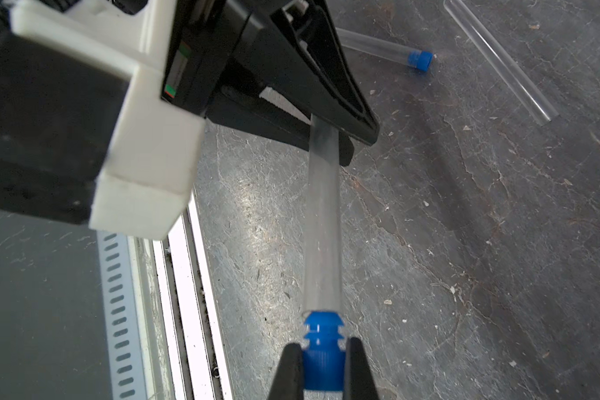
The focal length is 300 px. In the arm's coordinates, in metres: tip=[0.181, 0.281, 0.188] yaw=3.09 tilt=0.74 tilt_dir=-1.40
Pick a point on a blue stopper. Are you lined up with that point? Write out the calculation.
Blue stopper: at (322, 354)
Spot straight below the gripper: (316, 367)
Error right in the image ≈ 0.003 m
Error up in the image ≈ 0.005 m
Image right, in the arm's axes = (cos(yaw), sin(yaw)) = (cos(3.09), sin(3.09)) = (-0.999, 0.052)
Image up, in the arm's axes = (-sin(yaw), cos(yaw)) = (-0.052, -0.999)
Move = error right * image right + error up * image up = 0.003 * (-0.999, 0.052) + 0.005 * (-0.052, -0.999) = (-0.003, -0.005) m
New position = tip + move = (0.181, 0.281) + (-0.003, -0.005) = (0.178, 0.276) m
Distance to move = sqrt((-0.003)^2 + (-0.005)^2) = 0.006 m
Lined up (within 0.02 m)? 0.006 < 0.02, so yes
